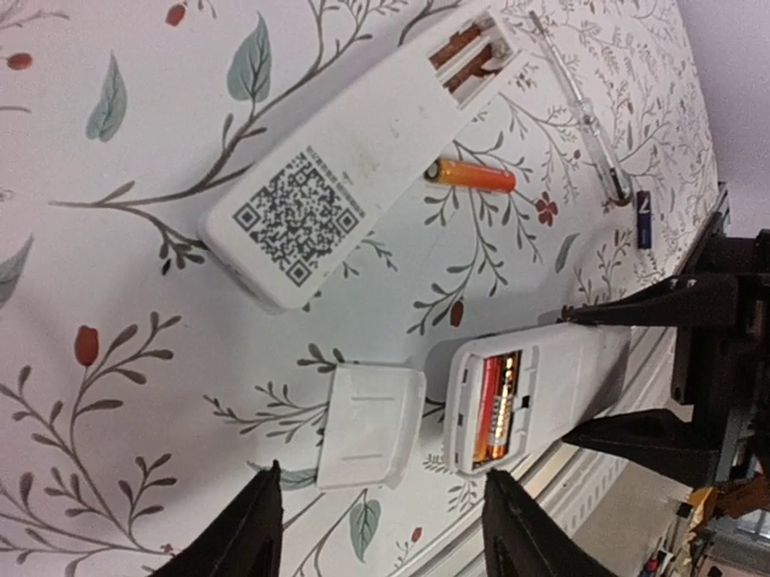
The three-part move needed to put the fingertips on the dark battery is nineteen centimetres to the right, four centimetres up and twenty centimetres forward.
